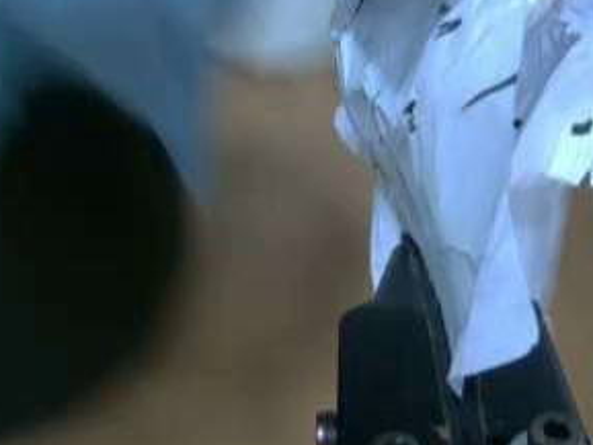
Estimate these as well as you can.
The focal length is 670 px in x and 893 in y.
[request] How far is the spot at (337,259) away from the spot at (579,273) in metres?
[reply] Around 0.123 m
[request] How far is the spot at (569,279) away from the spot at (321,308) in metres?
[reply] Around 0.125 m
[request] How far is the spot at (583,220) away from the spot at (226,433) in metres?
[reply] Around 0.199 m
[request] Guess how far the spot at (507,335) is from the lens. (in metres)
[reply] Around 0.109 m
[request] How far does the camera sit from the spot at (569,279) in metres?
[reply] Around 0.318 m
